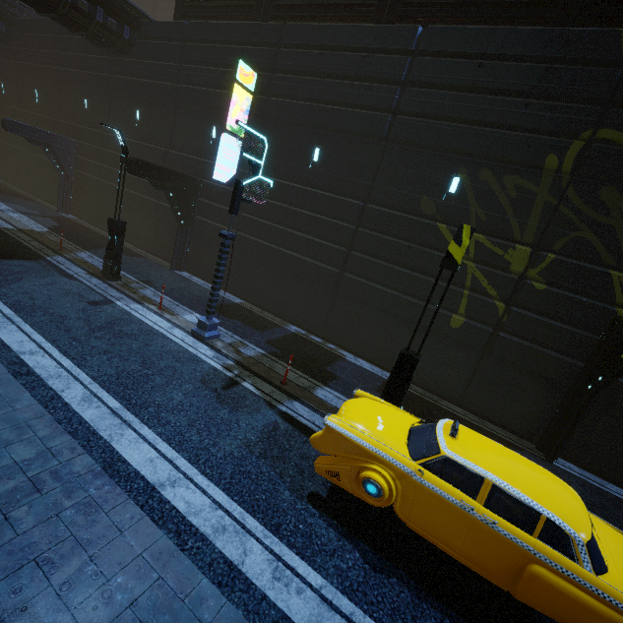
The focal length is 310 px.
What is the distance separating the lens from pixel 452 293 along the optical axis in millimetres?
11162

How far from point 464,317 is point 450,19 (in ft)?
33.9

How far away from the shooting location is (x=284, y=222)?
46.2ft

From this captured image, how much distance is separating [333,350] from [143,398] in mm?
7601

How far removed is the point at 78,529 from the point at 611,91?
50.1 feet

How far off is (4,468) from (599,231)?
14.6 metres

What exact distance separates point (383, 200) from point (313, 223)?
303 cm

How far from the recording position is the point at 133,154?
1844 centimetres

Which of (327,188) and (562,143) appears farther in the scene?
(327,188)

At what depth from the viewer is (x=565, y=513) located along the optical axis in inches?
170

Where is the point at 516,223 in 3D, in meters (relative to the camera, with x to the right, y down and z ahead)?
(6.65, -2.84, 10.23)

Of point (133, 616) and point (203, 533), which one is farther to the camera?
point (203, 533)

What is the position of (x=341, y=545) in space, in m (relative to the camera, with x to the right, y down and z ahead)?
(0.48, 3.83, 5.16)

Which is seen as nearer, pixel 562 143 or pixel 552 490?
pixel 552 490

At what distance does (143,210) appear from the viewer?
61.2 feet

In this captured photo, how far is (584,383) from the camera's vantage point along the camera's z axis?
939cm

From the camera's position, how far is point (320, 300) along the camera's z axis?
45.6ft

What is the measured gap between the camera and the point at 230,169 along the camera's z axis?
14376 millimetres

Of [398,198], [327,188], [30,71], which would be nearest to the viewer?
[398,198]

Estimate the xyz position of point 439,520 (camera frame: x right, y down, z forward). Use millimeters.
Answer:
(1914, 3121, 4718)

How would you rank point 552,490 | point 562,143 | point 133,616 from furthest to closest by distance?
point 562,143
point 552,490
point 133,616

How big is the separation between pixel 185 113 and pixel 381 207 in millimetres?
11944

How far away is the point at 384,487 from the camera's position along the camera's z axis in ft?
16.3
